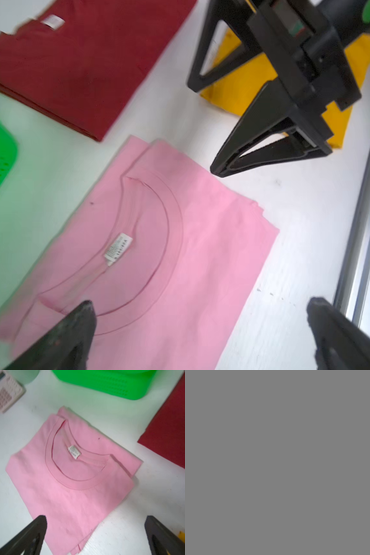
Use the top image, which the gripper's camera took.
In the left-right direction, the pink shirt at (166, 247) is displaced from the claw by five centimetres to the left.
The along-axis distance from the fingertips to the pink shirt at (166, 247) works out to fourteen centimetres.
